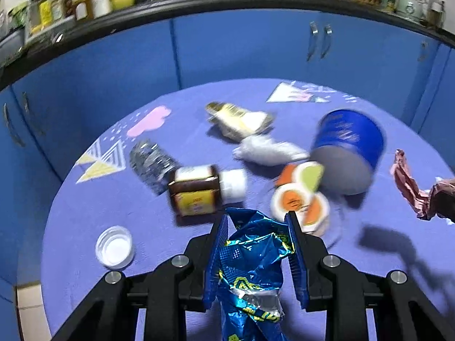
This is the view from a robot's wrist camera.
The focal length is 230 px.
The span of the white tissue wad located at (257, 148) from edge to edge is 28 mm.
